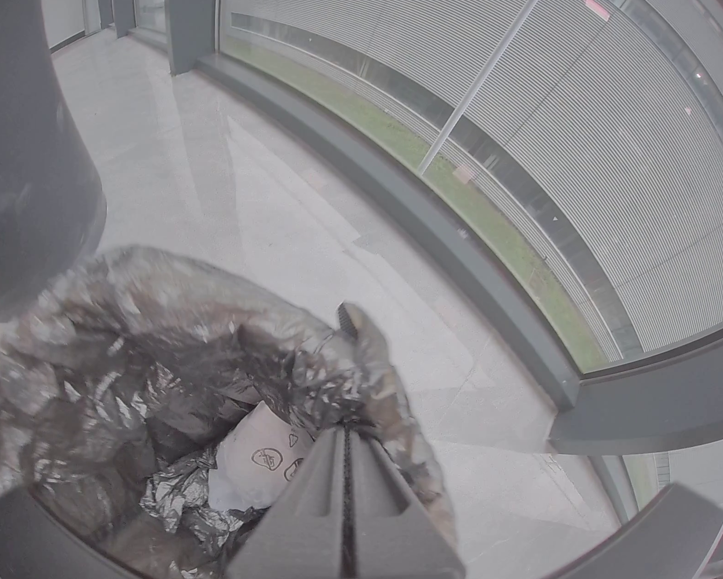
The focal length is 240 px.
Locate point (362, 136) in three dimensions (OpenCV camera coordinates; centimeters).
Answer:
(0.6, -31.0, 43.7)

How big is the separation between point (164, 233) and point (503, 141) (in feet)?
1.685

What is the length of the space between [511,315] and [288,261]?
0.373 meters

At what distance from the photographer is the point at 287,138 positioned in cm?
43.5

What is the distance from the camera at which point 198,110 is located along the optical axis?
409mm

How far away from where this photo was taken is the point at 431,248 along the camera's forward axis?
40.6 cm

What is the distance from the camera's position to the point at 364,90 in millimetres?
371

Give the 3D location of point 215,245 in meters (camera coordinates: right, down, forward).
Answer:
(-0.202, -0.063, 0.293)

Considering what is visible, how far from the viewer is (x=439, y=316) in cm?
37.2

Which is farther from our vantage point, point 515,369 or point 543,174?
point 515,369

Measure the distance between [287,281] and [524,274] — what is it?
1.319ft

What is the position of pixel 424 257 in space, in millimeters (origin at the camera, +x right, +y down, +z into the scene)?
(110, -55, 409)

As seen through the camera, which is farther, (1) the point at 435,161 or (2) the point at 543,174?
(1) the point at 435,161

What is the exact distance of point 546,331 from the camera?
0.386 meters

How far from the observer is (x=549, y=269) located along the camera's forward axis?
1.146ft

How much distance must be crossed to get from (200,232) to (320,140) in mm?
287

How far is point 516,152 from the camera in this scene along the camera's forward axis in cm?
29.1

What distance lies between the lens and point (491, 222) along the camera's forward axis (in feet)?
1.249

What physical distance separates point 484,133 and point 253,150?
0.404m

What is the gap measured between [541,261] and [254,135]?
59.3cm
